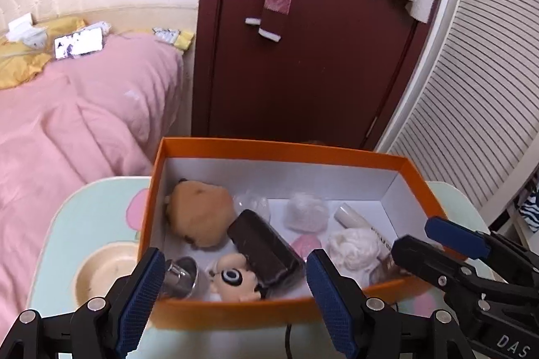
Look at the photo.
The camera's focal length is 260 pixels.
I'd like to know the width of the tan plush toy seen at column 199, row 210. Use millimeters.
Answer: 51 mm
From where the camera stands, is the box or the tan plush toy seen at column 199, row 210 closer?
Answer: the tan plush toy
